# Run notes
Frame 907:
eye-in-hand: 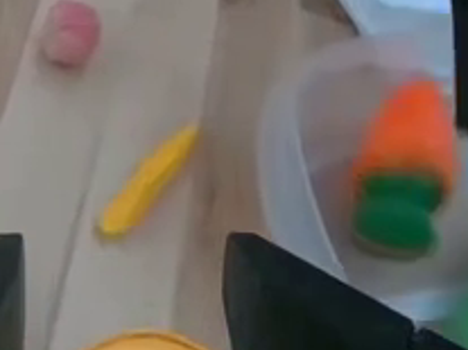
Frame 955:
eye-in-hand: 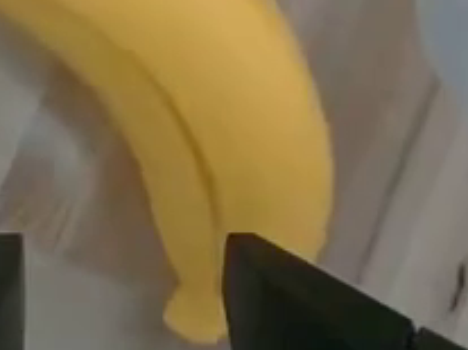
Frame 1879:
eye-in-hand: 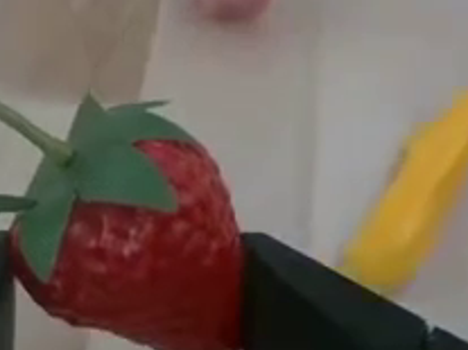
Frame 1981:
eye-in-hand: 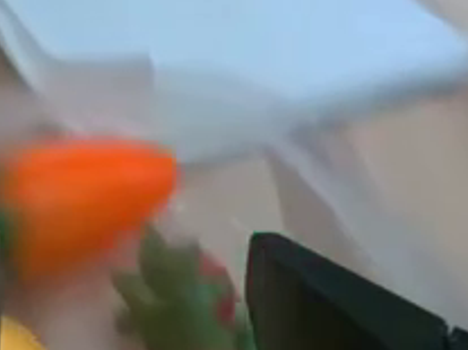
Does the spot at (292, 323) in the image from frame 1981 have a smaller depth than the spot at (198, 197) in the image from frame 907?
Yep
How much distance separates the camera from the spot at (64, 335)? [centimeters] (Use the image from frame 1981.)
~22.2 cm
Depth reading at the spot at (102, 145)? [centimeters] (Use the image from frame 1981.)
~22.4 cm
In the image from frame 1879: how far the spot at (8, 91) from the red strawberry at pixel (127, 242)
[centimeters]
~10.4 cm
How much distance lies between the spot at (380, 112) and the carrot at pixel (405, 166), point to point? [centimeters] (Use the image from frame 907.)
~2.6 cm
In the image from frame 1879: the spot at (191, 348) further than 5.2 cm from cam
Yep
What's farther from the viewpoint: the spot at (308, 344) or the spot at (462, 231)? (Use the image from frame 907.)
The spot at (462, 231)
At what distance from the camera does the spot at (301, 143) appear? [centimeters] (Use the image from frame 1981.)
~32.3 cm
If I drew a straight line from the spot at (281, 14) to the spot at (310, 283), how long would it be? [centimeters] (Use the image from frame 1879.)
~13.4 cm
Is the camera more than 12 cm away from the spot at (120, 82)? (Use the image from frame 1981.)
Yep
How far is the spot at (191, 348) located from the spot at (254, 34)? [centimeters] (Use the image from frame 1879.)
~11.9 cm
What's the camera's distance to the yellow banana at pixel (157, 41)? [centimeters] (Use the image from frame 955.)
~11.2 cm
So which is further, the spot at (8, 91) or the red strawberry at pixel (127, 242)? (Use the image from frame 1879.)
The spot at (8, 91)
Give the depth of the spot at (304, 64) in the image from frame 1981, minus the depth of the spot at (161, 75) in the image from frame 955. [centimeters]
23.4 cm
